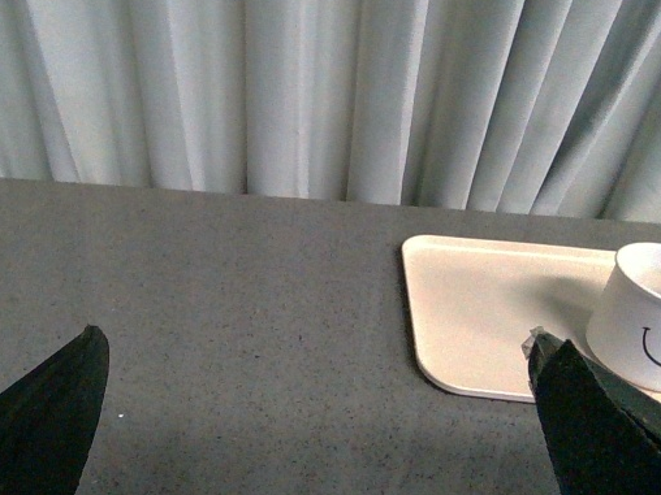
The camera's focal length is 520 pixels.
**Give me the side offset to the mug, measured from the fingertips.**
Right 257 millimeters.

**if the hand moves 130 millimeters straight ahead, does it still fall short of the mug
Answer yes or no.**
Yes.

